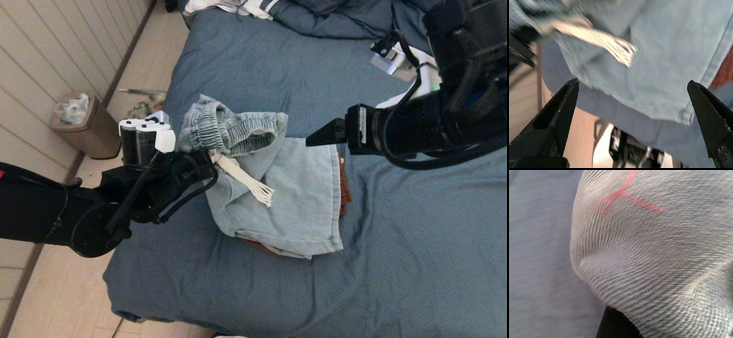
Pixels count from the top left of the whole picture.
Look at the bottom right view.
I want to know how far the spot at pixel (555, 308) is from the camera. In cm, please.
18.2 cm
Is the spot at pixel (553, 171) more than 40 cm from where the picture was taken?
nope
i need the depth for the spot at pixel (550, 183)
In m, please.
0.191 m
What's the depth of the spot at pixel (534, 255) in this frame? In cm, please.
17.4 cm
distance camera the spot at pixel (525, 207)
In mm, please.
177 mm
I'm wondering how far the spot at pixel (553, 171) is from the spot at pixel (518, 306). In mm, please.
128 mm
